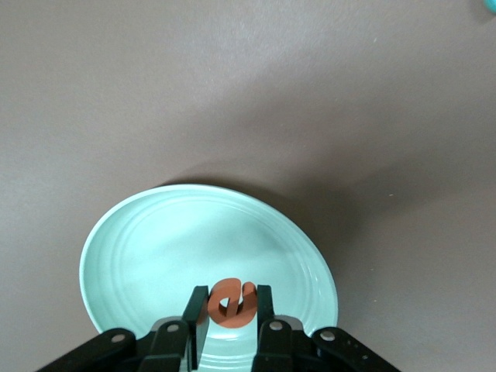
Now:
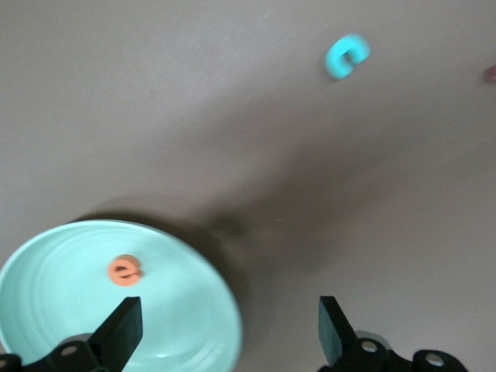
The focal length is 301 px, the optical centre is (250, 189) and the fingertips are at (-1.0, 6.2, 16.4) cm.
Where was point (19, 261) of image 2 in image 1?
[105, 227]
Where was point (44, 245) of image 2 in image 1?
[131, 210]
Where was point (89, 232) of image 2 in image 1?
[177, 198]
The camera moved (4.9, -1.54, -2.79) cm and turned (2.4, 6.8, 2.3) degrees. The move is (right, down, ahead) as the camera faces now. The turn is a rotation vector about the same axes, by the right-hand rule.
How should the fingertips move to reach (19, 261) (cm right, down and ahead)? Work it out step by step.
Same point in image 1: (105, 227)
Lens distortion: small
Without the rotation = (105, 227) rotated by (-2.4, -6.8, -2.3) degrees = (59, 250)
Disparity in x = 59 - 19 = 40 px
Pixels from centre = 59 - 250 = -191 px
Depth = (focal length * move right - pixels from centre * move ahead) / disparity = (301 * 4.9 - (-191) * (-2.79)) / 40 = (1474.9 - 532.89) / 40 = 942.01 / 40 = 23.6 cm
Right of the camera ≈ -18.3 cm
Down from the camera ≈ 5.7 cm
From the fingertips = (right, down, depth) - fingertips = (-18.3, 5.7, 23.6) - (-1.0, 6.2, 16.4) = (-17.3, -0.5, 7.2) cm
Is that point where the fingertips would close? no
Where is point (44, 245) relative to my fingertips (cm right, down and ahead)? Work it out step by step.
Same point in image 1: (131, 210)
Lens distortion: small
Without the rotation = (131, 210) rotated by (-2.4, -6.8, -2.3) degrees = (88, 230)
Disparity in x = 88 - 44 = 44 px
Pixels from centre = 88 - 250 = -162 px
Depth = (focal length * move right - pixels from centre * move ahead) / disparity = (301 * 4.9 - (-162) * (-2.79)) / 44 = (1474.9 - 451.98) / 44 = 1022.92 / 44 = 23.2 cm
Right of the camera ≈ -16.1 cm
Down from the camera ≈ 4.4 cm
From the fingertips = (right, down, depth) - fingertips = (-16.1, 4.4, 23.2) - (-1.0, 6.2, 16.4) = (-15.1, -1.8, 6.8) cm
Is that point where the fingertips would close? no
